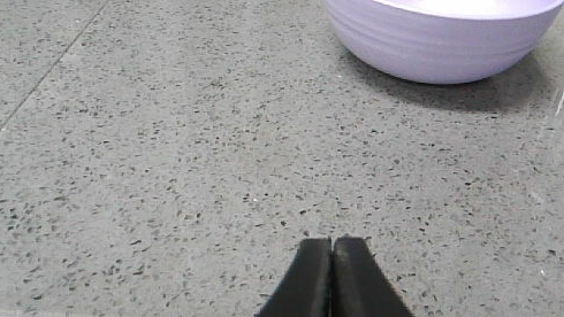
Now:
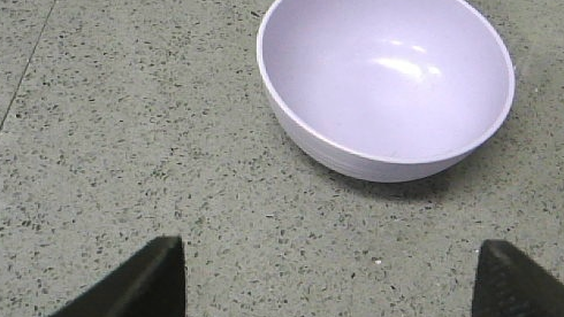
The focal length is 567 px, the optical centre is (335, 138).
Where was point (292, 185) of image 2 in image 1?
[350, 97]
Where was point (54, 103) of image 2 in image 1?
[118, 38]
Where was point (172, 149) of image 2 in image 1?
[229, 70]
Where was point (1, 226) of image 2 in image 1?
[59, 112]
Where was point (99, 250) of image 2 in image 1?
[155, 132]
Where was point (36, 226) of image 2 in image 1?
[93, 113]
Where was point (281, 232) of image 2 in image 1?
[341, 127]
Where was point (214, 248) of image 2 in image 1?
[273, 135]
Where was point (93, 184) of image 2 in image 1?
[151, 89]
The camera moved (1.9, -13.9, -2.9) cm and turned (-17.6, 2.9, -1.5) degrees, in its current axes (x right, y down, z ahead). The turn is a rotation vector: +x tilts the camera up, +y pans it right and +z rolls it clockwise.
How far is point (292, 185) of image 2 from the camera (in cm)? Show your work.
Match in image 1: (350, 97)
Lens distortion: small
With the camera's turn undone = (350, 97) rotated by (17.6, -2.9, 1.5) degrees = (325, -88)
Parallax in y = -88 - 185 = -273 px
Pixels from centre = -88 - 138 = -226 px
Depth = (focal length * move down - pixels from centre * move ahead) / parallax = (567 * (-13.9) - (-226) * (-2.9)) / (-273) = (-7881.3 - 655.4) / (-273) = -8536.7 / (-273) = 31.3 cm
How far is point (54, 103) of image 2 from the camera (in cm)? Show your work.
Match in image 1: (118, 38)
Lens distortion: small
With the camera's turn undone = (118, 38) rotated by (17.6, -2.9, 1.5) degrees = (63, -171)
Parallax in y = -171 - 103 = -274 px
Pixels from centre = -171 - 138 = -309 px
Depth = (focal length * move down - pixels from centre * move ahead) / parallax = (567 * (-13.9) - (-309) * (-2.9)) / (-274) = (-7881.3 - 896.1) / (-274) = -8777.4 / (-274) = 32.0 cm
